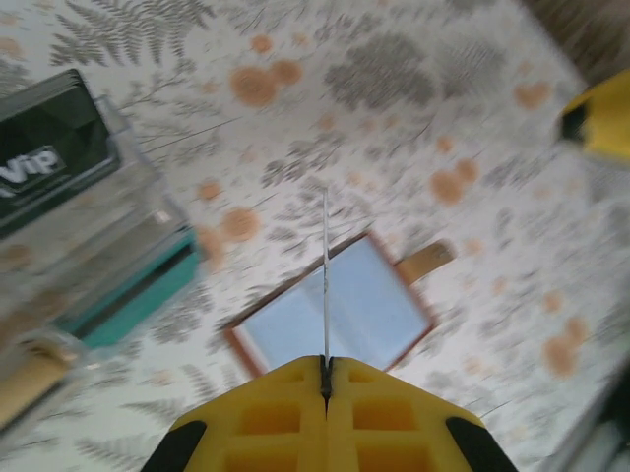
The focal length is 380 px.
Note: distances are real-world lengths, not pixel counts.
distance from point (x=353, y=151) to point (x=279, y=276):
150 millimetres
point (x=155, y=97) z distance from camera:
327 millimetres
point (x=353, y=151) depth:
378 millimetres
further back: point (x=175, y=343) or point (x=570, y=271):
point (x=570, y=271)
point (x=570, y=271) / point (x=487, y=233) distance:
113 millimetres
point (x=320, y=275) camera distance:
315 millimetres
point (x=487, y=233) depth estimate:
401 millimetres
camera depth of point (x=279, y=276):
311 millimetres
